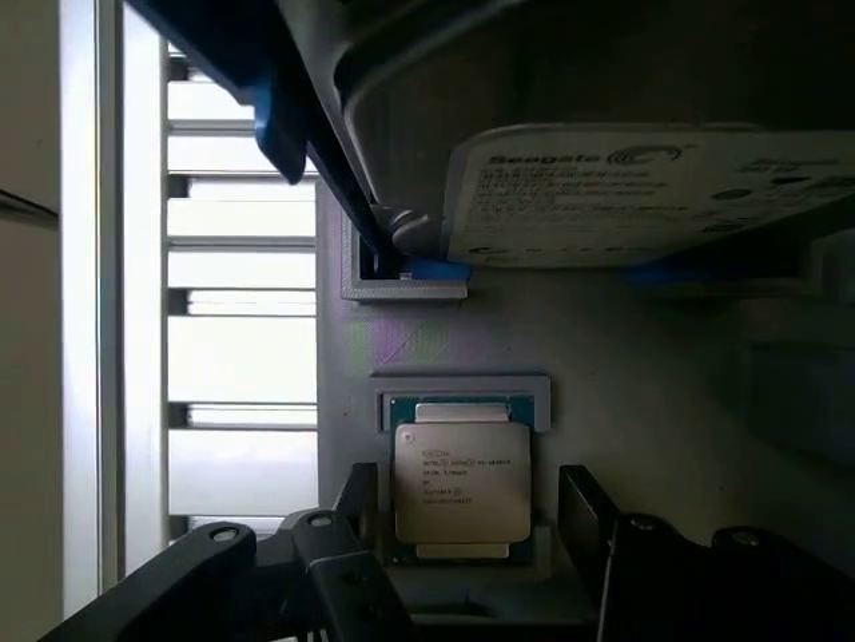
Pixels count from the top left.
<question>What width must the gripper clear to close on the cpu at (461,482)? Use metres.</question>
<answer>0.04 m</answer>
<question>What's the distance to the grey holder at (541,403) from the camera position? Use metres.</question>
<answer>0.16 m</answer>
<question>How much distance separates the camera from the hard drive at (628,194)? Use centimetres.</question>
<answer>7 cm</answer>
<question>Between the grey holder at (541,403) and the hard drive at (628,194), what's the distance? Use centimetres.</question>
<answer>10 cm</answer>
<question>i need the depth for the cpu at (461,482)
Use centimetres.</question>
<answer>16 cm</answer>
